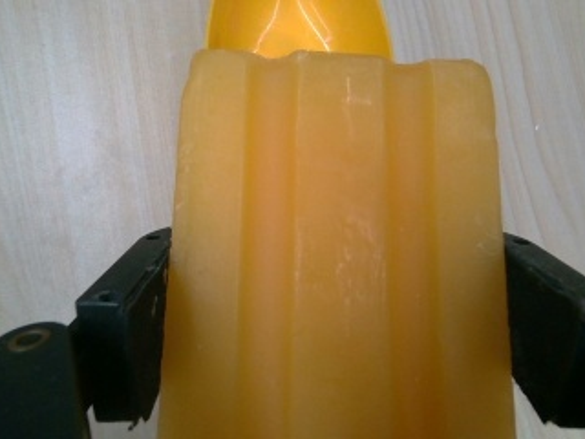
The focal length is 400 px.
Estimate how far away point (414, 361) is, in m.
0.076
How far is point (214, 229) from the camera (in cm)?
7.9
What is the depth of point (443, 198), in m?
0.080
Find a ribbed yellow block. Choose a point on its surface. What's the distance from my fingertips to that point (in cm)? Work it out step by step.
Where the fingertips would meet: pixel (321, 242), depth ≈ 11.2 cm
Ribbed yellow block: pixel (337, 333), depth ≈ 7.5 cm
Forward = object depth - fingertip depth = 7.5 - 11.2 = -3.7 cm
Right of the fingertips ≈ 0.0 cm
Down from the fingertips ≈ 1.5 cm
Total distance = √(forward² + right² + down²) = √((-3.7)² + 0.0² + 1.5²) = 4.0 cm
